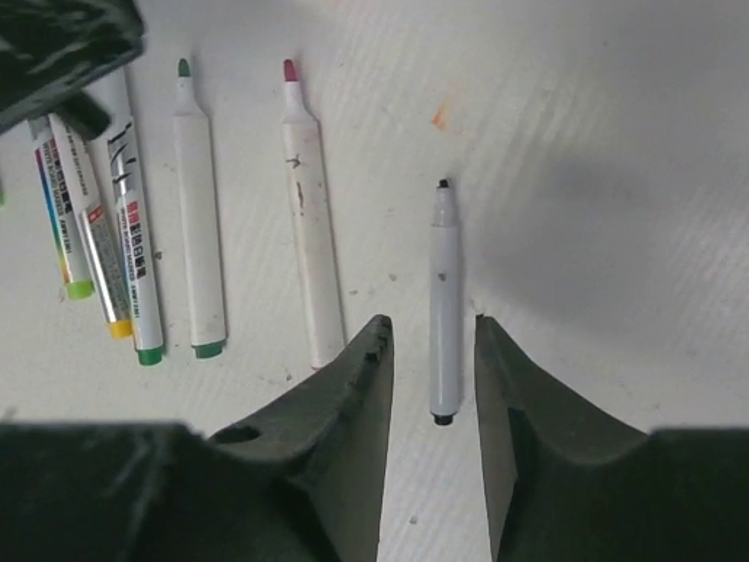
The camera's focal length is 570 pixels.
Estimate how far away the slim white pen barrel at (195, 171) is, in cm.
21.1
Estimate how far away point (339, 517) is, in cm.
6.8
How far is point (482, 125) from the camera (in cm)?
17.9
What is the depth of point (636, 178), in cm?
16.9
